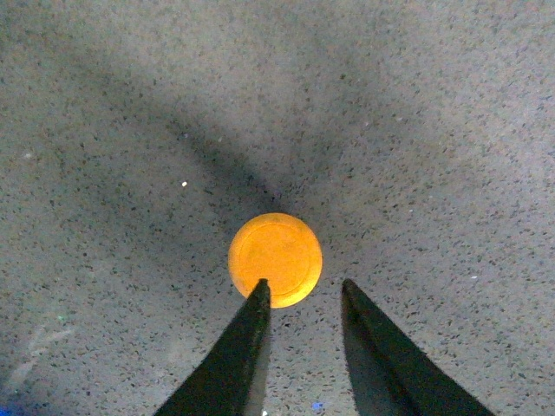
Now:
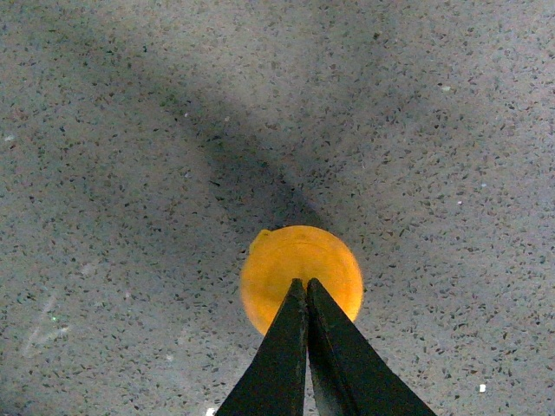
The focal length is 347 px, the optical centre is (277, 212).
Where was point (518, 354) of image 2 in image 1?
[461, 339]
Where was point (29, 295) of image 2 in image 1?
[43, 285]
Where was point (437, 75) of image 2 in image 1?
[391, 108]
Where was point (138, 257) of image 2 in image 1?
[140, 253]
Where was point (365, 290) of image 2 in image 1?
[332, 283]
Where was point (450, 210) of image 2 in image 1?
[403, 216]
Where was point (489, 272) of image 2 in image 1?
[436, 269]
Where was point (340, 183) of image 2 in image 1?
[312, 193]
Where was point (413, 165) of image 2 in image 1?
[372, 179]
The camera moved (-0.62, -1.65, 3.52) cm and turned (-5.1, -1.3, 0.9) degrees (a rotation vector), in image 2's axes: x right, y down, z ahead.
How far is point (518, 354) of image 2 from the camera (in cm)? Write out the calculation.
In image 1: (461, 339)
Lens distortion: small
With the camera's turn undone = (461, 339) rotated by (5.1, 1.3, -0.9) degrees = (468, 303)
Shift in y = 303 − 354 = -51 px
Pixels from centre = 303 − 212 = 91 px
Depth = (focal length × move down − pixels from centre × move ahead) ÷ shift = (347 × (-1.65) − 91 × 3.52) ÷ (-51) = (-572.55 − 320.32) ÷ (-51) = -892.87 ÷ (-51) = 17.5 cm
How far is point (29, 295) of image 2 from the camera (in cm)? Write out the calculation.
In image 1: (43, 285)
Lens distortion: small
With the camera's turn undone = (43, 285) rotated by (5.1, 1.3, -0.9) degrees = (59, 256)
Shift in y = 256 − 295 = -39 px
Pixels from centre = 256 − 212 = 44 px
Depth = (focal length × move down − pixels from centre × move ahead) ÷ shift = (347 × (-1.65) − 44 × 3.52) ÷ (-39) = (-572.55 − 154.88) ÷ (-39) = -727.43 ÷ (-39) = 18.7 cm
